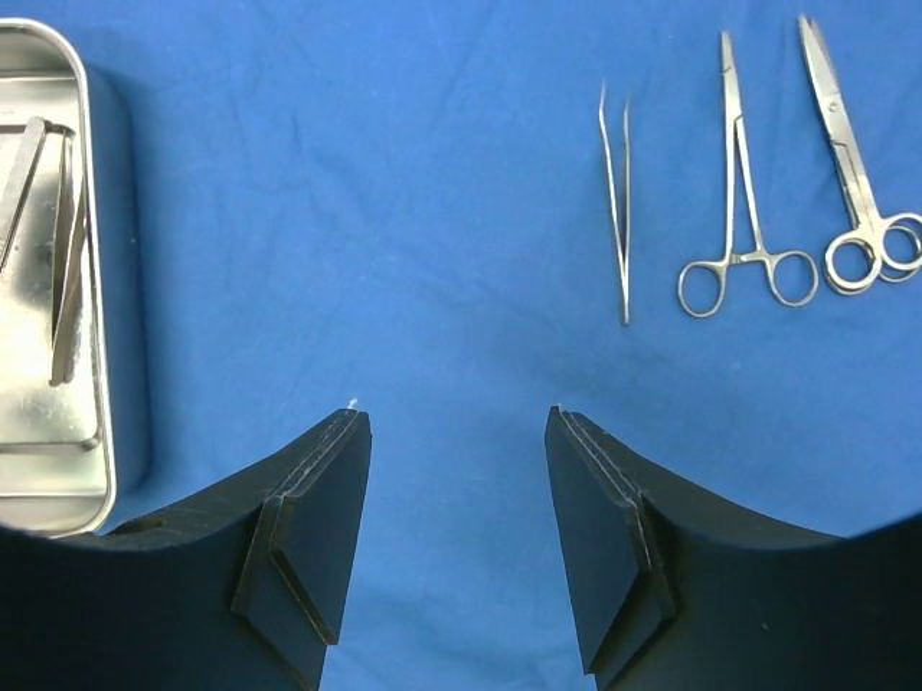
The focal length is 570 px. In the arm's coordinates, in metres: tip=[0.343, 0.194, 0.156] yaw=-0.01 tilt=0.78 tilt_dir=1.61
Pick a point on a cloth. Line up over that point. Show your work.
Cloth: at (372, 197)
Going straight down, the gripper lands at: (464, 355)
Error right in the picture ≈ -0.048 m
Error up in the picture ≈ 0.081 m
Picture right, in the arm's axes = (cos(yaw), sin(yaw)) = (cos(-0.01), sin(-0.01)) = (1.000, -0.010)
Picture up, in the arm's axes = (-sin(yaw), cos(yaw)) = (0.010, 1.000)
Move = error right * picture right + error up * picture up = -0.048 * (1.000, -0.010) + 0.081 * (0.010, 1.000) = (-0.047, 0.081) m
Goal = tip + move = (0.343, 0.194) + (-0.047, 0.081) = (0.296, 0.275) m
Distance to move = sqrt((-0.047)^2 + 0.081^2) = 0.094 m
Lined up already (within 0.02 m)? 0.094 >= 0.02, so no
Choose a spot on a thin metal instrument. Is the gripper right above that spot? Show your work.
Thin metal instrument: at (735, 133)
Going straight down, the gripper lands at: (464, 355)
Error right in the picture ≈ 0.134 m
Error up in the picture ≈ 0.114 m
Picture right, in the arm's axes = (cos(yaw), sin(yaw)) = (cos(-0.01), sin(-0.01)) = (1.000, -0.010)
Picture up, in the arm's axes = (-sin(yaw), cos(yaw)) = (0.010, 1.000)
Move = error right * picture right + error up * picture up = 0.134 * (1.000, -0.010) + 0.114 * (0.010, 1.000) = (0.135, 0.113) m
Goal = tip + move = (0.343, 0.194) + (0.135, 0.113) = (0.478, 0.307) m
Distance to move = sqrt(0.135^2 + 0.113^2) = 0.176 m
Lined up (within 0.02 m)? 0.176 >= 0.02, so no
